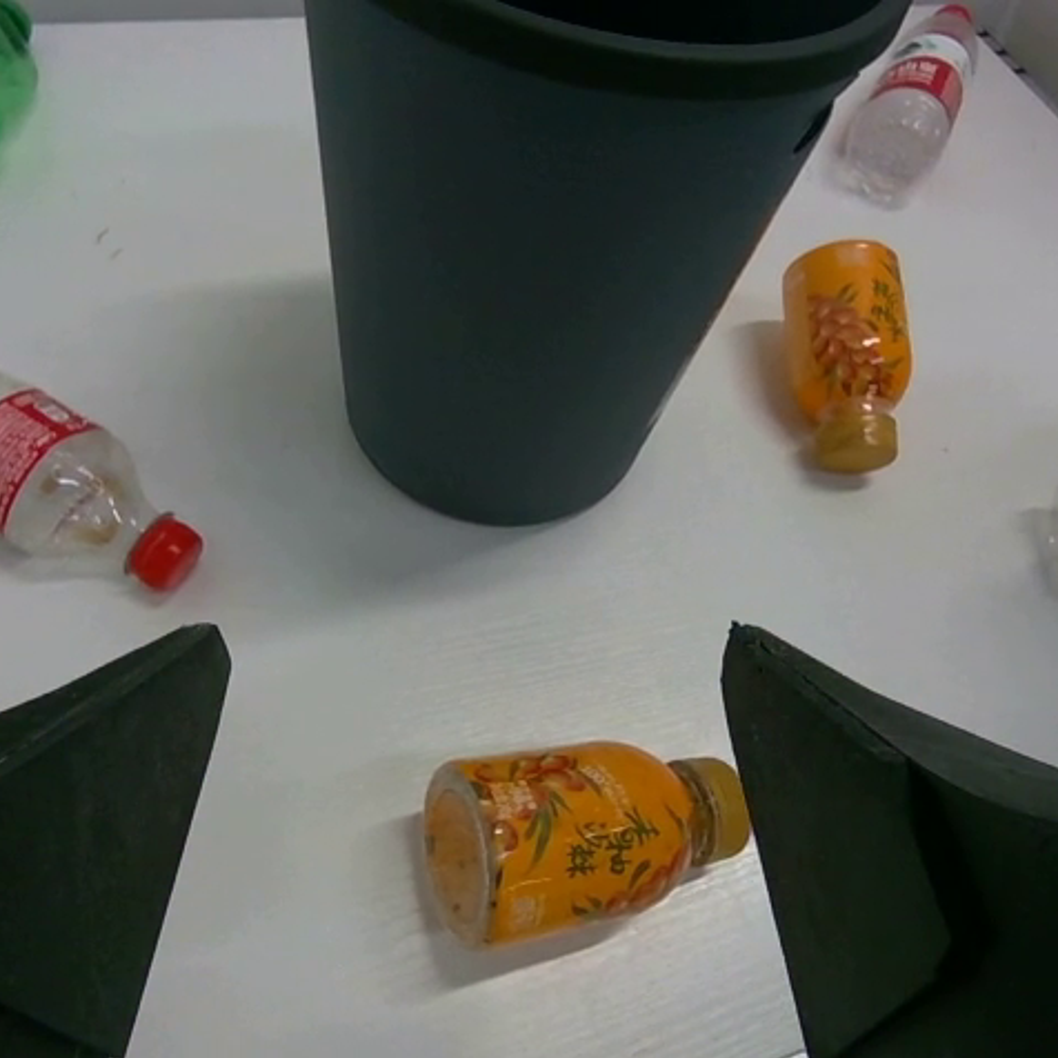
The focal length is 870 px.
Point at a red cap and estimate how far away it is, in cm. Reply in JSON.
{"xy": [167, 550], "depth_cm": 36.0}
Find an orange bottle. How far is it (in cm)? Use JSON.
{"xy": [556, 839], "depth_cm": 28.6}
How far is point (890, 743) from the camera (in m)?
0.091
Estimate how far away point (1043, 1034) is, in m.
0.067
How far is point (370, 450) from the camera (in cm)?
41.5
